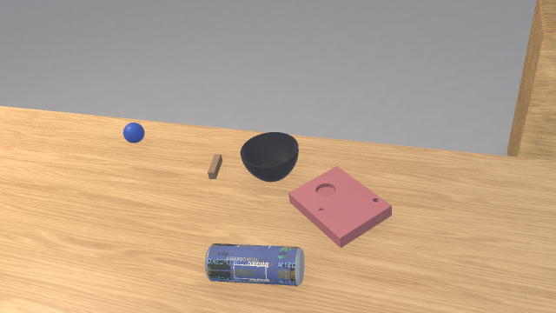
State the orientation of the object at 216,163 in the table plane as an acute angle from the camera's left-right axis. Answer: 82°
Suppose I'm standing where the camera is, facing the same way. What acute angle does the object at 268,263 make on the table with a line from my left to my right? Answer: 9°
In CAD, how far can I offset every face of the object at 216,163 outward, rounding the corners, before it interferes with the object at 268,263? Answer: 0.195 metres
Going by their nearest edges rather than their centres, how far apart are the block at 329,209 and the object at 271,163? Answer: 0.040 metres
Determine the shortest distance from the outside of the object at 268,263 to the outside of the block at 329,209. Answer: 0.061 metres
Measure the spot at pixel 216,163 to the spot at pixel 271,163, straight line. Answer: 0.101 metres
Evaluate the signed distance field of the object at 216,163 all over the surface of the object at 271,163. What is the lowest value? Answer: 0.057 metres
